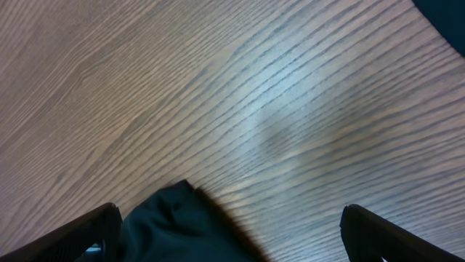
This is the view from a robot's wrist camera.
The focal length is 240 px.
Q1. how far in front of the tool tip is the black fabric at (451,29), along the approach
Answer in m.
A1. around 0.125m

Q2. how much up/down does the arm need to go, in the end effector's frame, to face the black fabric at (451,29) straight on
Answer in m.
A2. 0.067m up

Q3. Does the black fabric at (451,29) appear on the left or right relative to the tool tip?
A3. right

